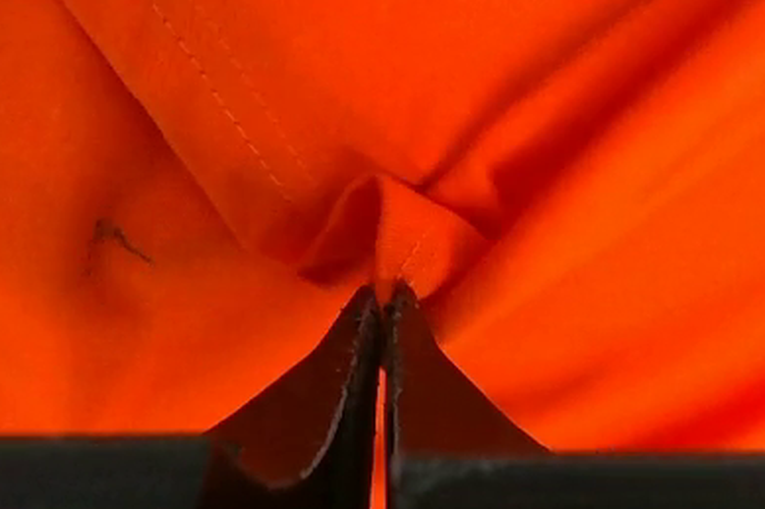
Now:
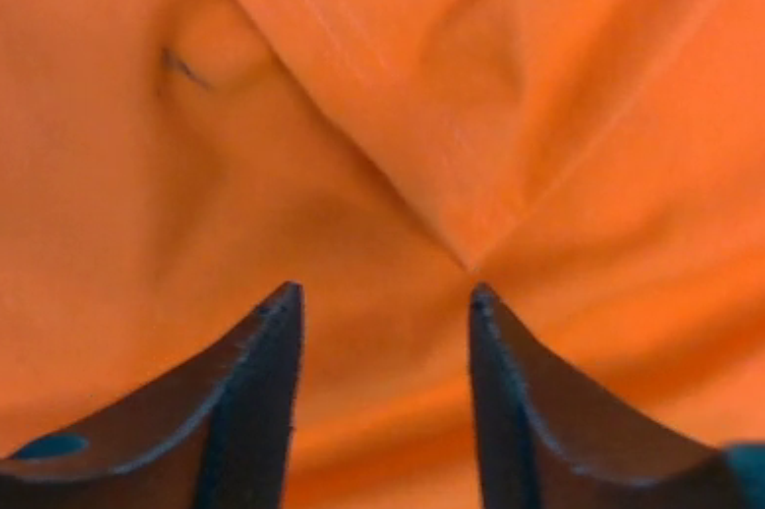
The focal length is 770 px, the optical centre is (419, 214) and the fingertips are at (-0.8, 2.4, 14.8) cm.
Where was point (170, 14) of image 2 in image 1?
[105, 188]
